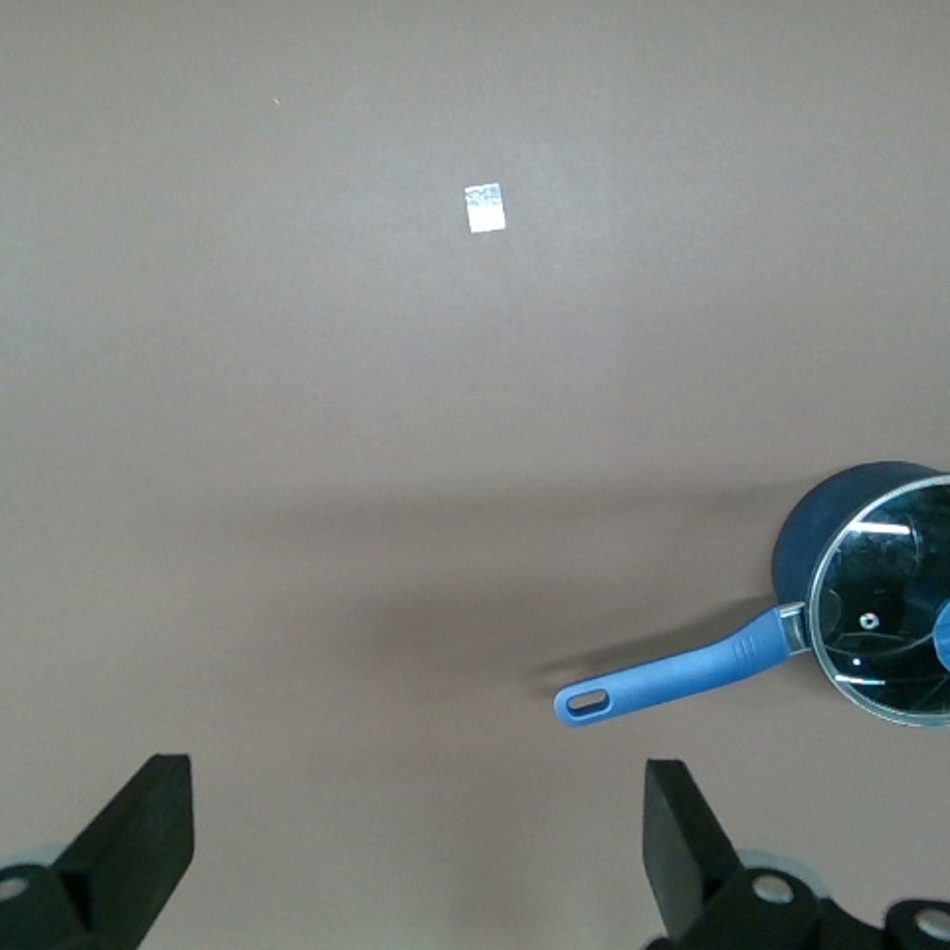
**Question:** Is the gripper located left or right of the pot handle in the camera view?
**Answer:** left

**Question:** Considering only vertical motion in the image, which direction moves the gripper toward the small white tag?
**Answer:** up

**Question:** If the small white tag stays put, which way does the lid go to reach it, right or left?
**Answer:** left

